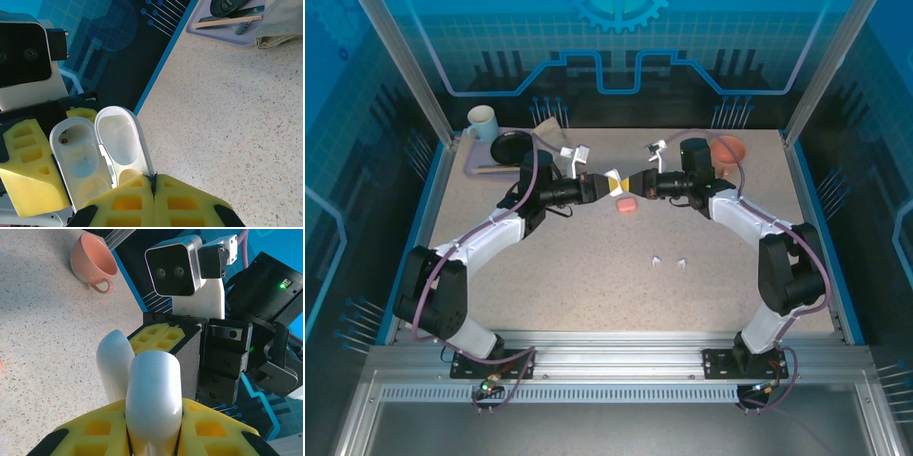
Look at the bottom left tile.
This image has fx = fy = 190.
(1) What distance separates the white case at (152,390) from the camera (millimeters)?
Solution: 61
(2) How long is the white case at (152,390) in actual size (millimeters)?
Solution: 32
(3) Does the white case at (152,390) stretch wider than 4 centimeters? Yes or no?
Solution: no
